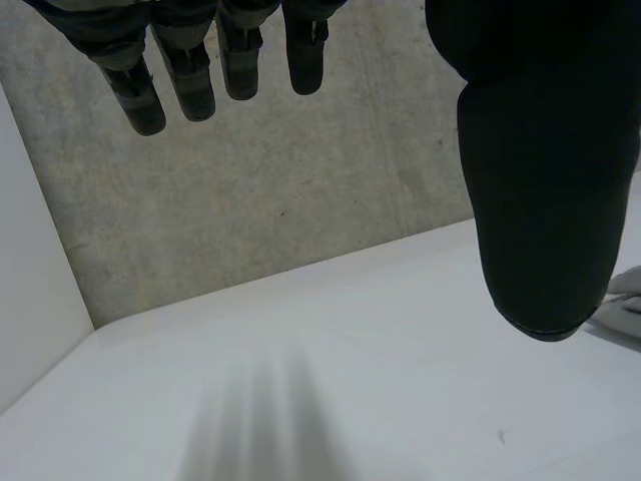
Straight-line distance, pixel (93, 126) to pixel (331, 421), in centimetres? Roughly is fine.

60

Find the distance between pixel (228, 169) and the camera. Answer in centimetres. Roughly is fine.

66

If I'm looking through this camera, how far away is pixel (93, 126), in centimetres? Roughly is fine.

62

